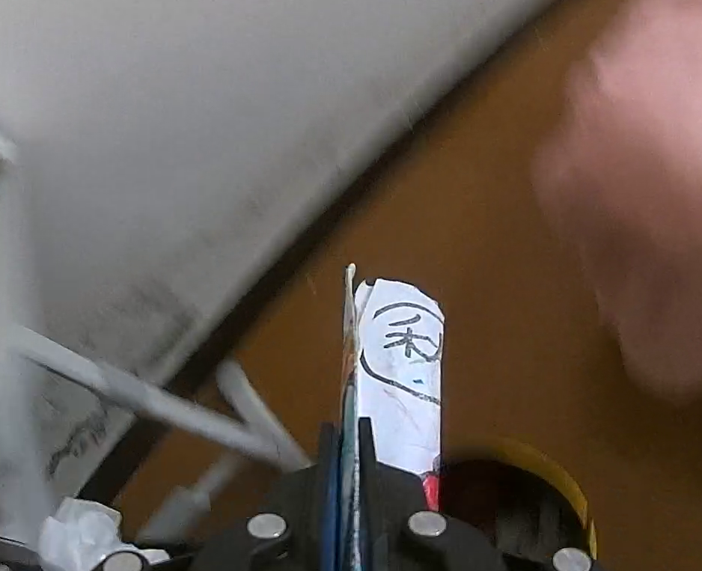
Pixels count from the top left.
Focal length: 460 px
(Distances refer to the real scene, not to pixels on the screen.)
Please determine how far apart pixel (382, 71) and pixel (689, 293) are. ~78.9cm
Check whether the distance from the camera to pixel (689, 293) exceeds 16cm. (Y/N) Y
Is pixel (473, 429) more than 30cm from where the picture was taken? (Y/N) Y
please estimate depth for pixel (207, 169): ~78.2cm
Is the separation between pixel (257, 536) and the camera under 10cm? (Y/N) Y
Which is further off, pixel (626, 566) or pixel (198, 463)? pixel (198, 463)
